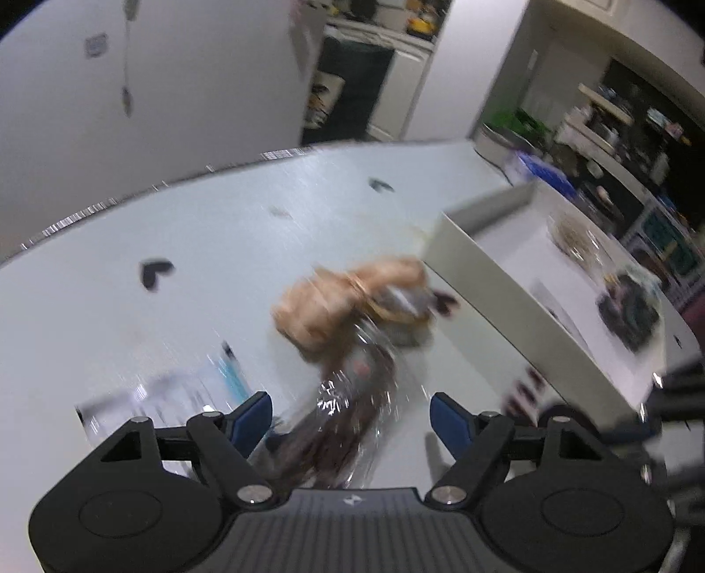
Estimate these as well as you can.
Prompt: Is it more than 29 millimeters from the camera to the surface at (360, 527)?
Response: yes

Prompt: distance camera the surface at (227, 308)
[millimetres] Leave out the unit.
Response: 208

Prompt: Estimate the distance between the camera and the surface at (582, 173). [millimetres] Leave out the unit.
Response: 1250

